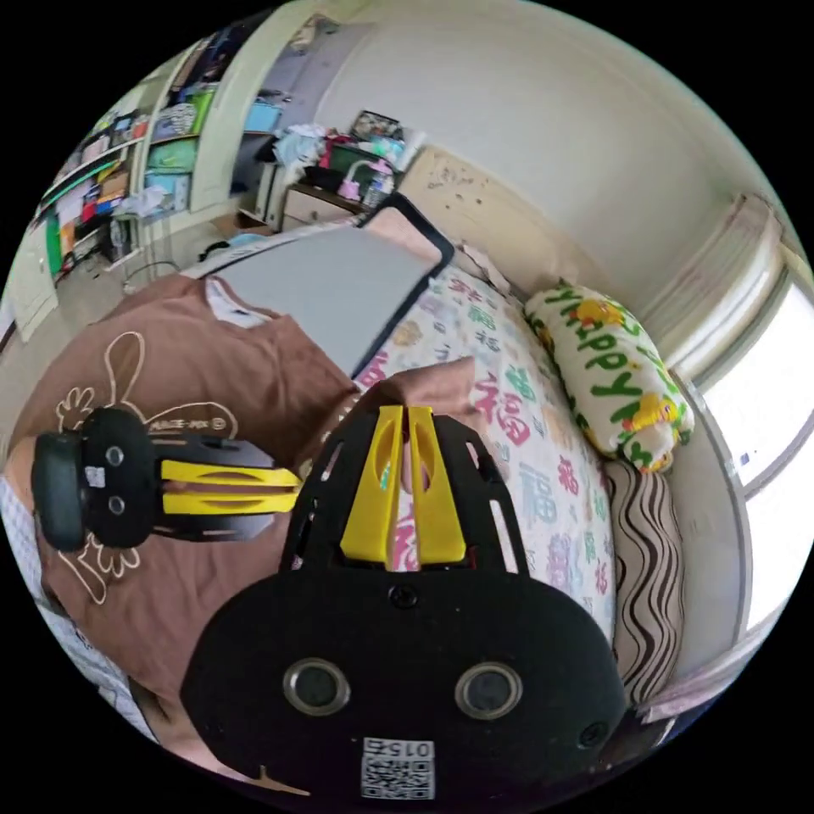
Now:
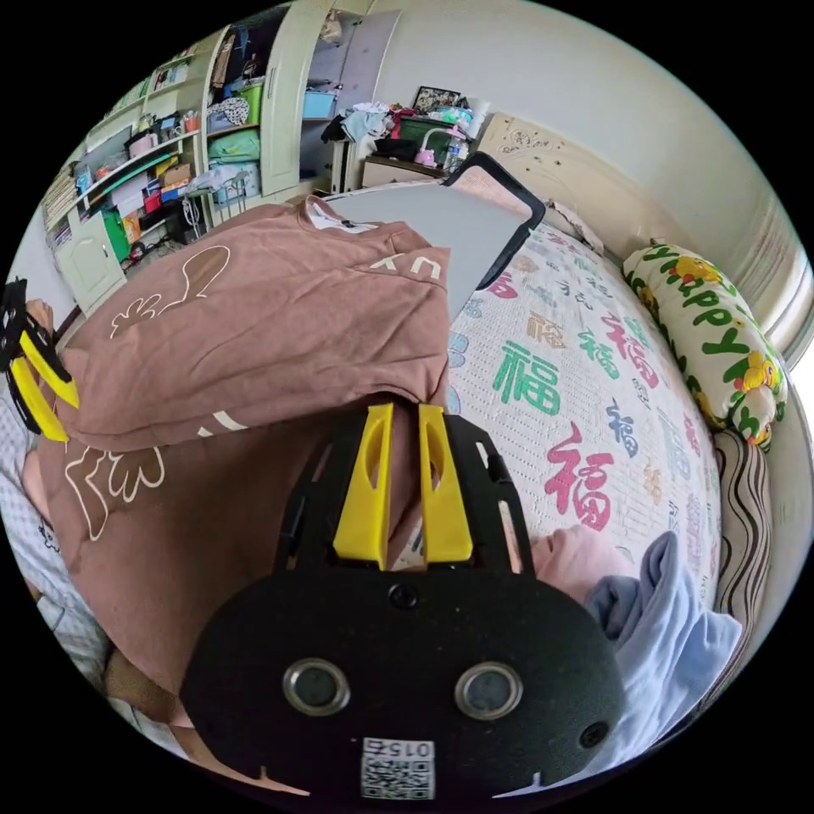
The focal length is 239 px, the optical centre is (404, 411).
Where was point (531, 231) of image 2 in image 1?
[431, 281]
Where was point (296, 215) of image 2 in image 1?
[198, 297]
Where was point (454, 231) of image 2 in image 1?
[345, 302]
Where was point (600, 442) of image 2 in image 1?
hidden
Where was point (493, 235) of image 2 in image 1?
[385, 300]
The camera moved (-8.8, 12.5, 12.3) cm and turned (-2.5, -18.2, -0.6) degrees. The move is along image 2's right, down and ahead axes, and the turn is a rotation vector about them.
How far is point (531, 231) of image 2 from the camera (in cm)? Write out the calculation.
In image 1: (431, 281)
Lens distortion: too large to triangulate
Depth by eye ~ 77.2 cm
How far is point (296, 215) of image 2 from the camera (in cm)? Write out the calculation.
In image 1: (198, 297)
Lens distortion: too large to triangulate
Depth by eye ~ 36.3 cm
